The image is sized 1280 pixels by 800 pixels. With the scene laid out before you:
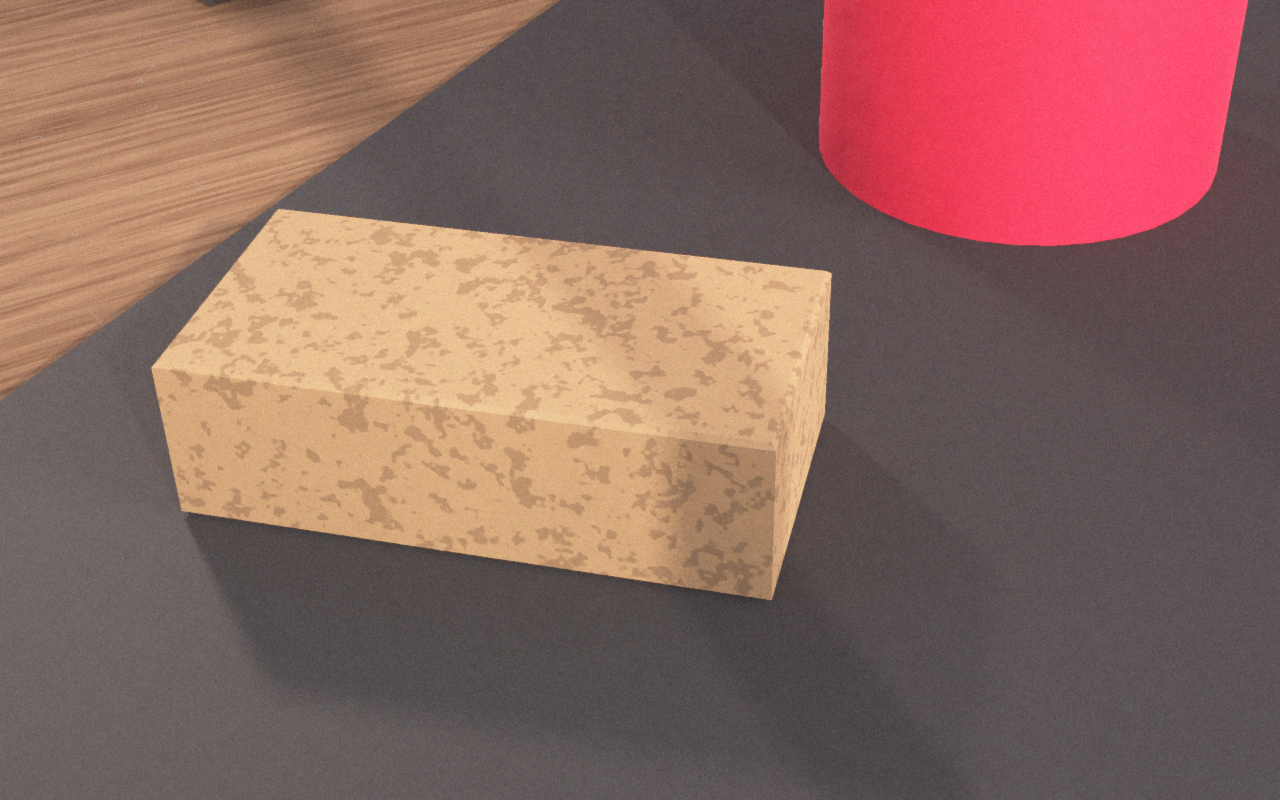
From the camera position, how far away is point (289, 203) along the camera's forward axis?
1.194 ft

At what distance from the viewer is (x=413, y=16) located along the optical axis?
446mm

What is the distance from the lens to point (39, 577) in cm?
27.6

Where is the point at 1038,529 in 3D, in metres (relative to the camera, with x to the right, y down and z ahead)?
(0.060, 0.019, 0.280)

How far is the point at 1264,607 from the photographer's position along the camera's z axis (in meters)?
0.265

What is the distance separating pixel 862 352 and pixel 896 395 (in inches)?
0.53

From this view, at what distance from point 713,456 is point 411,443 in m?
0.044

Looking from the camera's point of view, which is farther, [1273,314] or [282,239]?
[1273,314]

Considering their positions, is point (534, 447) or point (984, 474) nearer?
point (534, 447)

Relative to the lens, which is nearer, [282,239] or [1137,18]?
[282,239]

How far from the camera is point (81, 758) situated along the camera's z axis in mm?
246

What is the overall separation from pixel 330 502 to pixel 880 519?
0.083 m

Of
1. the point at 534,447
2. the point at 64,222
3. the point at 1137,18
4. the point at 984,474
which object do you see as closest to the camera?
the point at 534,447

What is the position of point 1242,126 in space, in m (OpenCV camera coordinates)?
(0.123, -0.056, 0.382)

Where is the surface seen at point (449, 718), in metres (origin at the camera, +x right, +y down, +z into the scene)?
(-0.026, 0.043, 0.251)

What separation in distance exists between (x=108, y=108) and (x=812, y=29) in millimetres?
158

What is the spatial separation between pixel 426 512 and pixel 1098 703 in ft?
0.324

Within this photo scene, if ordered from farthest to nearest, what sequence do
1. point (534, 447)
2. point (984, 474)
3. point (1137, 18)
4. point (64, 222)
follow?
1. point (64, 222)
2. point (1137, 18)
3. point (984, 474)
4. point (534, 447)

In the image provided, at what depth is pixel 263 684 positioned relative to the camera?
257 millimetres

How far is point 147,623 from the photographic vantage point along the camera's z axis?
0.267m

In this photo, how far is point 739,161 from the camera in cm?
37.4

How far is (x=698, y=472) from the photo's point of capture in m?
0.257

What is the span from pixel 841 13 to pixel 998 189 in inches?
1.75
